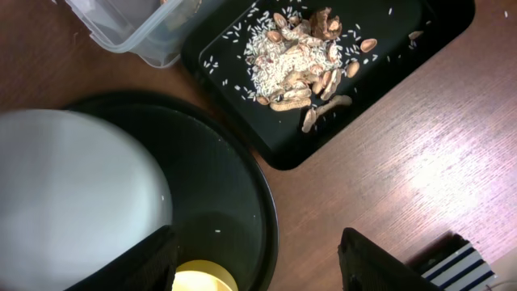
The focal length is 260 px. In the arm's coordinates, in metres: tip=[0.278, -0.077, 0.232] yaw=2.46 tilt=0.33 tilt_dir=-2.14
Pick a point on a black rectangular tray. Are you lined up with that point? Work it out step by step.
Black rectangular tray: at (270, 128)
Spot straight below the gripper: (264, 155)
Gap right in the picture ≈ 0.007 m
Gap up in the picture ≈ 0.031 m
Picture right, in the arm's axes = (cos(yaw), sin(yaw)) = (cos(2.46), sin(2.46)) = (-0.777, 0.630)
Picture up, in the arm's axes = (-sin(yaw), cos(yaw)) = (-0.630, -0.777)
Move = gap right * picture right + gap up * picture up = 0.007 * (-0.777, 0.630) + 0.031 * (-0.630, -0.777) = (-0.025, -0.020) m
Target = tip + move = (0.278, -0.077) + (-0.025, -0.020) = (0.253, -0.097) m
Distance to move = sqrt((-0.025)^2 + (-0.020)^2) = 0.032 m
Lined up (within 0.02 m)? 0.032 >= 0.02, so no
